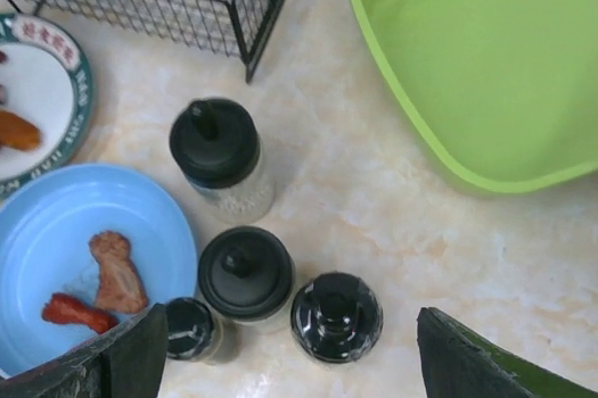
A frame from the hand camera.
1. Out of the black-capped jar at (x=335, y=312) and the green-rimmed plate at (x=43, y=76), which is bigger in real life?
The green-rimmed plate.
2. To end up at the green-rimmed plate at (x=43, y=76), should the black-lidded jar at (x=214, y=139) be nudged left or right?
Left.
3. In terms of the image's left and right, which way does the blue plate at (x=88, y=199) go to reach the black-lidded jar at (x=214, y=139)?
Right.
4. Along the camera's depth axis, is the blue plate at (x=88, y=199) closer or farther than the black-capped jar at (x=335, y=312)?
Farther.
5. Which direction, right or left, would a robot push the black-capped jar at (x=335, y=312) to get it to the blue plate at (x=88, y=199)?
Left.
